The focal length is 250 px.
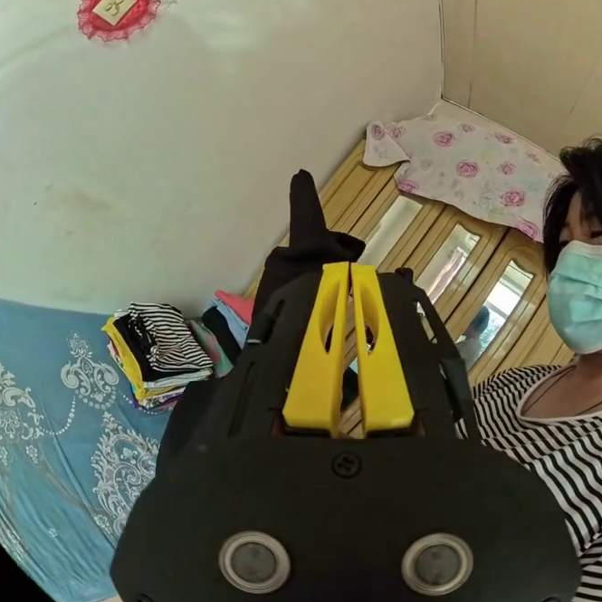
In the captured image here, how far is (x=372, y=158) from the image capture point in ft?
6.488

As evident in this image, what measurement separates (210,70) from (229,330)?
174.3 centimetres

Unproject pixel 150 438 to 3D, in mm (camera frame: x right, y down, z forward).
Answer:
(-859, 767, 1198)

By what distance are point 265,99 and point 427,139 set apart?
1.465m

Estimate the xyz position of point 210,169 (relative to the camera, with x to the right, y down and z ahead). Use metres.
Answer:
(-0.588, -0.786, 1.409)

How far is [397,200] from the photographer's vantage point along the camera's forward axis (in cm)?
192.2

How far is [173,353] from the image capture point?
1.467m

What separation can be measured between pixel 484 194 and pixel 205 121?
200.1 cm

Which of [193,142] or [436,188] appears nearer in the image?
[193,142]

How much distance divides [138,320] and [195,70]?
1.413 meters

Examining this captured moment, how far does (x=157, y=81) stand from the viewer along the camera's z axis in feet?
2.739

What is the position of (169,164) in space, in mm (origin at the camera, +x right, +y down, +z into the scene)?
(-766, -728, 1212)

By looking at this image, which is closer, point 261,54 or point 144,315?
point 261,54

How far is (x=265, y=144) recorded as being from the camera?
152.9 cm

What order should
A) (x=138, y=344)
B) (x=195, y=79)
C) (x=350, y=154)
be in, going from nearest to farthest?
(x=195, y=79), (x=138, y=344), (x=350, y=154)

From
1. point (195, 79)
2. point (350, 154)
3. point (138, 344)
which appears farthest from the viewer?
point (350, 154)

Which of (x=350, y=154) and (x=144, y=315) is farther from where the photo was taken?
(x=350, y=154)

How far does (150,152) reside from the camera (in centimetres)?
109.0

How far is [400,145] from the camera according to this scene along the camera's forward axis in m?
1.908

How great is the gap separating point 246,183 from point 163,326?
111.0 centimetres

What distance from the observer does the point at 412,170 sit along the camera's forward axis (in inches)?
72.44

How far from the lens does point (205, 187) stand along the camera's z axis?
4.853ft

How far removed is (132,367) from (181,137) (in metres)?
1.257
